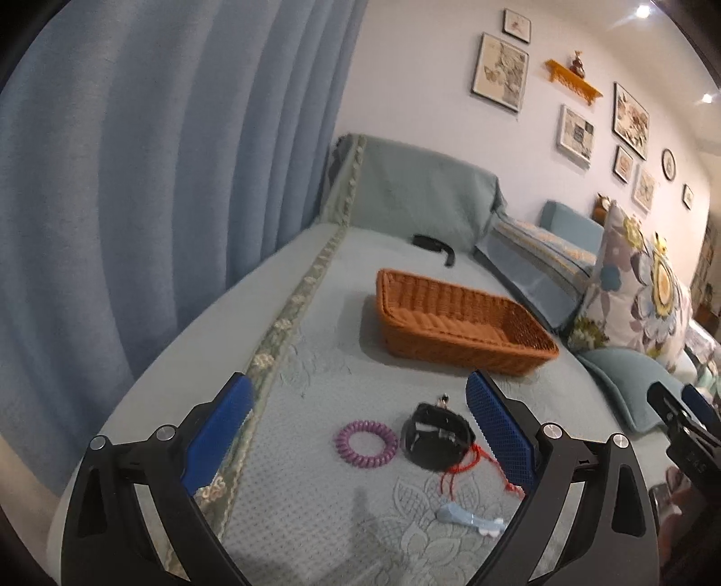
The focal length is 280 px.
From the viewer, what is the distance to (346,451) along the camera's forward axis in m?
0.216

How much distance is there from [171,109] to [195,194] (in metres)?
0.174

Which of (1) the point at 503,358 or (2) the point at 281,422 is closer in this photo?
(2) the point at 281,422

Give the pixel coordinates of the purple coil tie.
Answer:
(366, 443)

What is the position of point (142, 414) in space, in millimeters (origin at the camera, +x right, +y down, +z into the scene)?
(-220, 118, 197)

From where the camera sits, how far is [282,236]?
35.49 inches

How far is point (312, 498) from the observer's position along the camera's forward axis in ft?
0.569

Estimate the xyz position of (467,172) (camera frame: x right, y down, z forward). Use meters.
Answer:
(0.514, -0.602, 1.162)

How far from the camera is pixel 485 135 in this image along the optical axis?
1.187 meters

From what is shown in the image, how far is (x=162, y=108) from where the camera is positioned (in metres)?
0.223

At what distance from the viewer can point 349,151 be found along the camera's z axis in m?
1.163

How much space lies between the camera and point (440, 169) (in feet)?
3.806

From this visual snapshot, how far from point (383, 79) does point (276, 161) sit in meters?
0.934

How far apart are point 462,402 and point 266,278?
42.1cm

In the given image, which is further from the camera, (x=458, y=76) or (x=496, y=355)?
(x=458, y=76)

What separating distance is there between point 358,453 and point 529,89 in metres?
1.832

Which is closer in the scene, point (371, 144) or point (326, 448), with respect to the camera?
point (326, 448)

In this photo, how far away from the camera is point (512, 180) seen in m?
1.274
